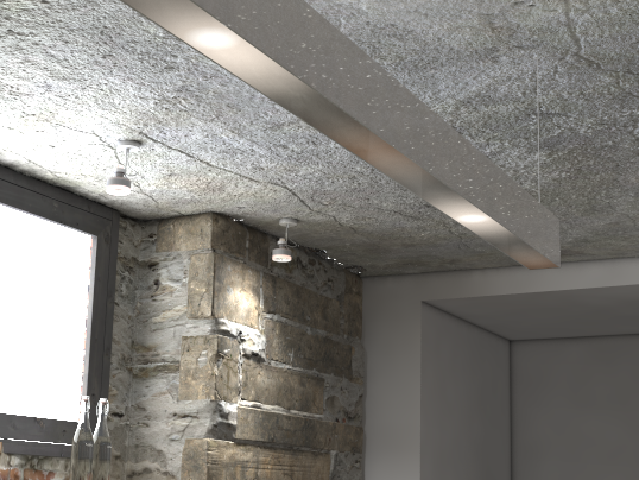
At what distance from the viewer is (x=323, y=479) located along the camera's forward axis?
15.2ft

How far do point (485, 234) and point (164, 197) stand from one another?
1.94 m

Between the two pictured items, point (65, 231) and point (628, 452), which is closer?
point (65, 231)

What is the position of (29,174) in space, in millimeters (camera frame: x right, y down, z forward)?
(-1018, -233, 3628)

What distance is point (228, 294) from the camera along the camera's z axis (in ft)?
13.4

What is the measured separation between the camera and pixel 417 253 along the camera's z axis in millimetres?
4710

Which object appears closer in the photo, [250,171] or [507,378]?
[250,171]

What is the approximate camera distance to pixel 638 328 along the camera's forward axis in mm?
5774

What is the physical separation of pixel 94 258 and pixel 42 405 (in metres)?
0.61

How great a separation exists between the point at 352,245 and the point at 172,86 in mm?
1902

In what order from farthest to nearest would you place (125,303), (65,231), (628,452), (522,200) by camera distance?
(628,452) > (125,303) > (65,231) > (522,200)

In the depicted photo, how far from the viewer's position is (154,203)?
3.98 meters

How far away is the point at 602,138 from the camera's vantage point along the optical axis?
320 centimetres

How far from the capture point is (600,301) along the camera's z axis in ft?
16.5

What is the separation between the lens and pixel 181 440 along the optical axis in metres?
3.93

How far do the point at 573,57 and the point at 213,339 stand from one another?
1869mm

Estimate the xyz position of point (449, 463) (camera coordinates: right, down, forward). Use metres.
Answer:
(0.64, 1.10, 5.24)

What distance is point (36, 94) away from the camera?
2.88m

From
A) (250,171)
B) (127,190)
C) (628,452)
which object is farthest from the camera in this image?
(628,452)

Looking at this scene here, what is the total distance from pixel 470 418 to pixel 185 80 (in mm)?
3299

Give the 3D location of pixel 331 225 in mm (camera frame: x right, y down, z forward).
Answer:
(47, -59, 4253)

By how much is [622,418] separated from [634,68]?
3593mm
